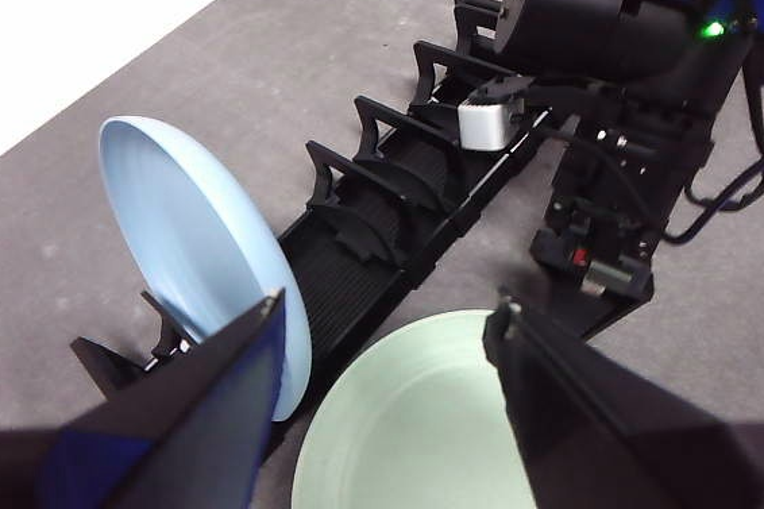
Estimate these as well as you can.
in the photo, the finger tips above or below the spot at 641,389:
Above.
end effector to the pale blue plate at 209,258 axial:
24.6cm.
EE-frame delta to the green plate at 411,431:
1.3cm to the right, then 20.3cm down, then 18.7cm forward.
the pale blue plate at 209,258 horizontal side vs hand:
Left.
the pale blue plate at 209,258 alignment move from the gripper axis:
11.8cm to the left, then 11.4cm down.
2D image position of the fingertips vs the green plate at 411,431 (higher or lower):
Higher.
